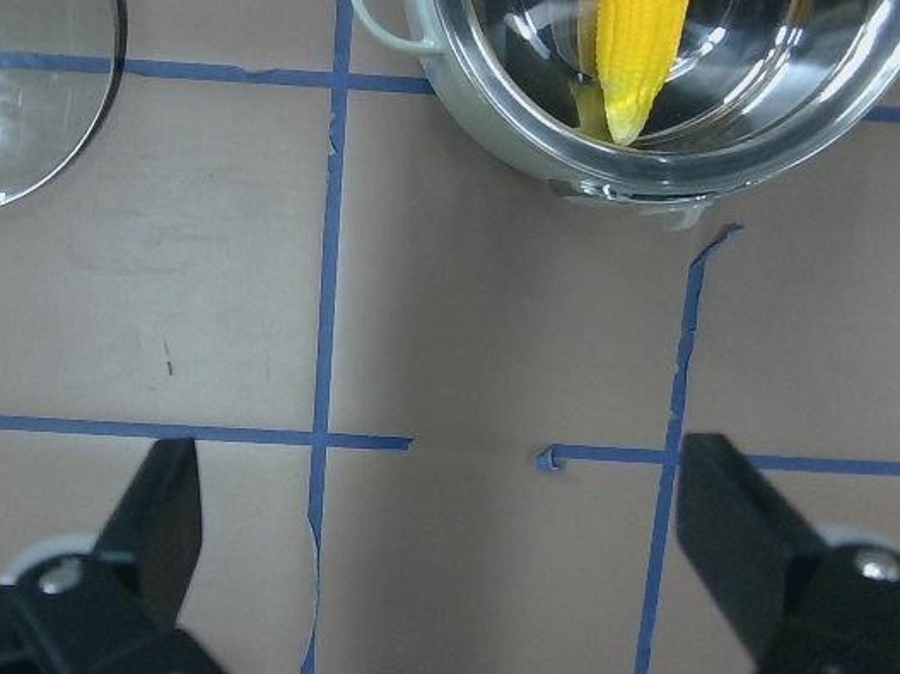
Tool tip up/down in camera frame to the pot at pixel <796, 40>:
up
lateral correction for the pot at pixel <796, 40>:
right by 21 cm
fingers to the pot at pixel <796, 40> forward along the gripper's axis:
31 cm
